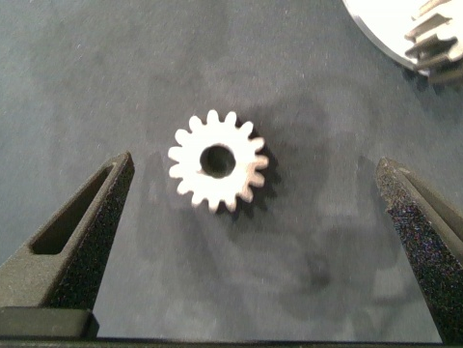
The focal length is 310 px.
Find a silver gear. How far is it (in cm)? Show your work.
Location: (216, 134)
Opposite edges: (215, 111), (220, 201)
Span in the image = sqrt((220 - 215)^2 + (201 - 111)^2) = 90 px
Real span: about 3.7 cm
Depth = focal length * real span / span in the image = 310 * 3.7 / 90 = 12.7 cm
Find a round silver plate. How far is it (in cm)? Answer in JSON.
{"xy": [381, 17], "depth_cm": 13.5}
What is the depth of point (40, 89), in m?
0.157
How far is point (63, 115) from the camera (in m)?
0.158
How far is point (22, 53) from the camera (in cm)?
15.5
